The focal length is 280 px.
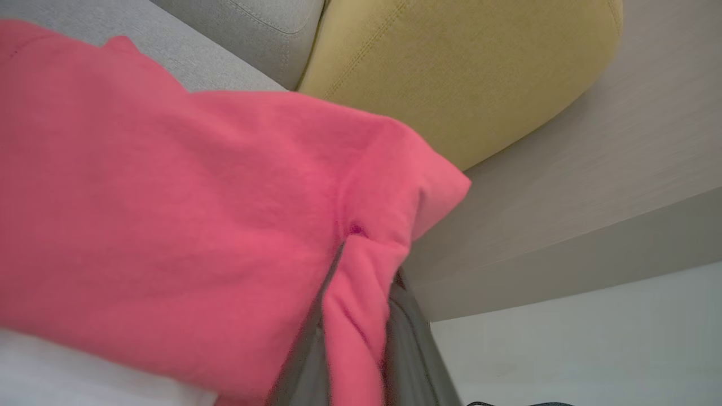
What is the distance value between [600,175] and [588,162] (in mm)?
29

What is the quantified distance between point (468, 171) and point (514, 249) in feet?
0.613

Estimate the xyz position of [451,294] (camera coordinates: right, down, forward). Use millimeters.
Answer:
(157, 120, 485)

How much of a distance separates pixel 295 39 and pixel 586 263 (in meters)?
0.532

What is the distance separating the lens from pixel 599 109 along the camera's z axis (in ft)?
1.258

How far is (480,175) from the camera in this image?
1.652ft

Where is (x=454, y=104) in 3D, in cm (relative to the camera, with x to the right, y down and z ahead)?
(12.7, -16.7, 37.8)

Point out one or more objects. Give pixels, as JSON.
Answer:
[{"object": "garment", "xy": [169, 197]}]

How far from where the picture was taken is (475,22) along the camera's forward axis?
303 millimetres

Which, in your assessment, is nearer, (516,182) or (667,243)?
(667,243)

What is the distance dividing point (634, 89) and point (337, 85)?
40.5 cm

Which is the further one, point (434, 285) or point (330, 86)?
point (434, 285)

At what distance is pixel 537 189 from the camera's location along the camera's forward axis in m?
0.411

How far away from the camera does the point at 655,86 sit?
13.15 inches

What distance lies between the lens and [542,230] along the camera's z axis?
382mm

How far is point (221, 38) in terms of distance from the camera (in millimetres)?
376

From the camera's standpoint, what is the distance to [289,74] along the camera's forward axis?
1.477 ft

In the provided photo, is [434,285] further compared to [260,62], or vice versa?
[434,285]
